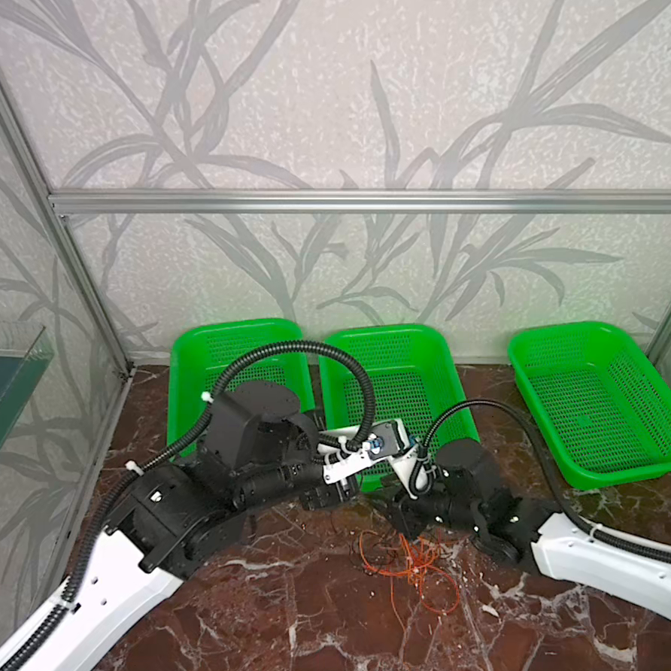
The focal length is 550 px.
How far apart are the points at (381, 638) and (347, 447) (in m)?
0.487
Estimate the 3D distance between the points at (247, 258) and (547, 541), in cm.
77.5
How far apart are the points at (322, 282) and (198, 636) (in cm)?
68.9
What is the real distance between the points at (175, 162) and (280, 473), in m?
0.676
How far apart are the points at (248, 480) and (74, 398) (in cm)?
77.1
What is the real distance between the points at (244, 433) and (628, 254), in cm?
94.8
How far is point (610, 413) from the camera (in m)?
1.143
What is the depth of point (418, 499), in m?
0.740
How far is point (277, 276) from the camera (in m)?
1.109
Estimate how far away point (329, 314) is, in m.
1.187
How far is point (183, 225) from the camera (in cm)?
102.1
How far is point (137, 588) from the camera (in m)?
0.415
